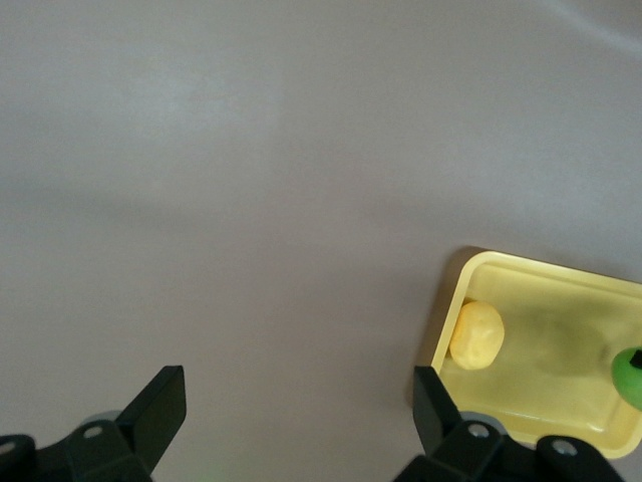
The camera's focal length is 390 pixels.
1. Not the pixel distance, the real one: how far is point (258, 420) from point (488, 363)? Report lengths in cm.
33.6 centimeters.
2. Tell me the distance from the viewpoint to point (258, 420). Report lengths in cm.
57.4 centimeters.
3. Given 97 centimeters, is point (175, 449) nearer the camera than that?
Yes.
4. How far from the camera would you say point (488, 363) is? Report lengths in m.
0.501 meters.
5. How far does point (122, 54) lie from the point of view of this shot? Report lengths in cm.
46.3 centimeters.
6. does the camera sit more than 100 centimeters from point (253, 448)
No.
